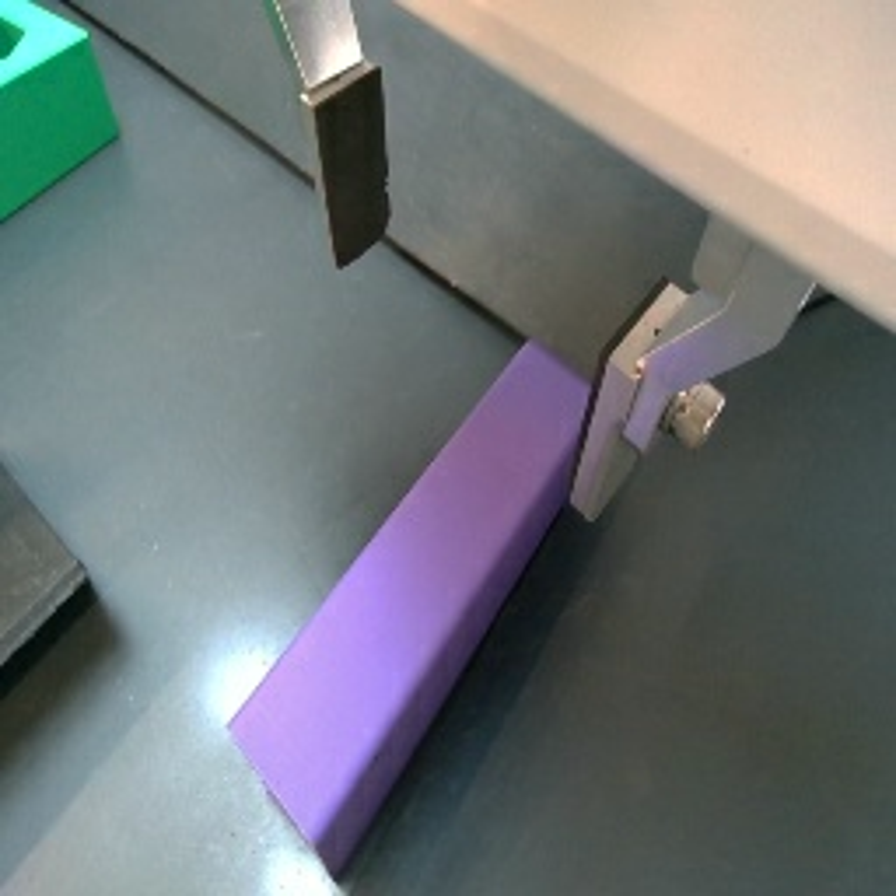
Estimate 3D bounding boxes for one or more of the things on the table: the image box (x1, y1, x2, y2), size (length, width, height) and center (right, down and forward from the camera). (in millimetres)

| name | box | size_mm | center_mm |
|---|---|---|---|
| purple rectangular block | [231, 343, 588, 872] | [146, 39, 59] | [-1, 41, 200] |

